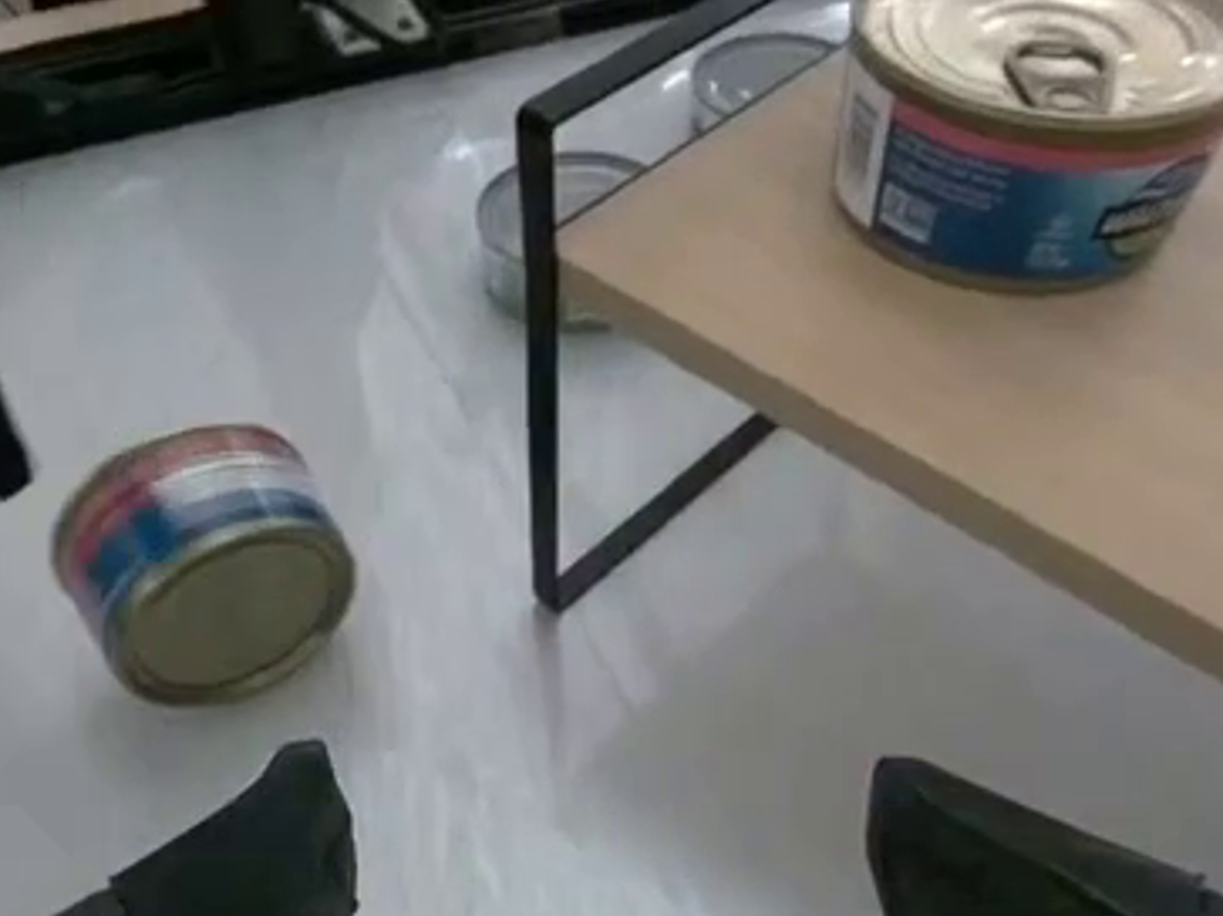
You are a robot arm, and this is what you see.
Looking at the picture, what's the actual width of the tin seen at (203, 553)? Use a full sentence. The physical width of the tin seen at (203, 553) comes out to 2.9in.
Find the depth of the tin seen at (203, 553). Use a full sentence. The distance between the lens and the tin seen at (203, 553) is 12.1in.
